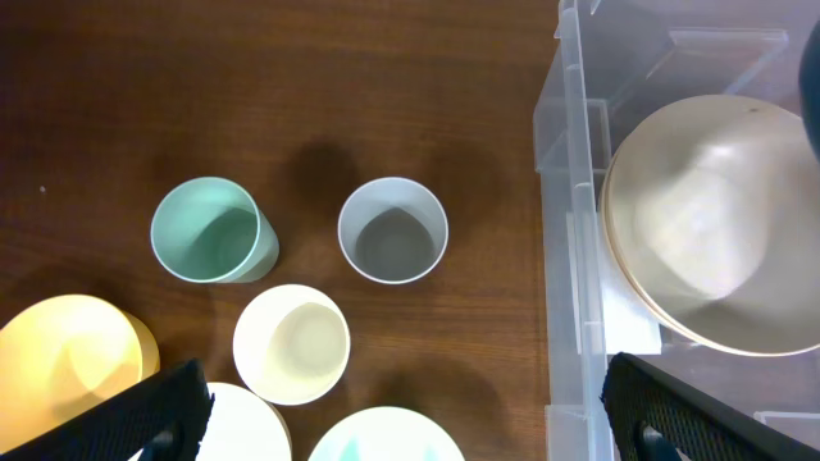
In terms of the image's left and right, which way does the green cup located at [214, 242] go to reach the white cup located at [393, 231]? right
In which horizontal direction in the image should the gripper be moved to line up with the pale yellow cup located at [78, 346]? left
is the pale yellow cup located at [78, 346] down or up from the white cup located at [393, 231] in the photo? one word answer down
Would the gripper fingertips overshoot the pale yellow cup located at [78, 346] given a forward move of 9.5 cm? Write 1 for yes and 0 for no. 0
When the pale yellow cup located at [78, 346] is moved to the green cup located at [214, 242], is the motion up or down in the image? up
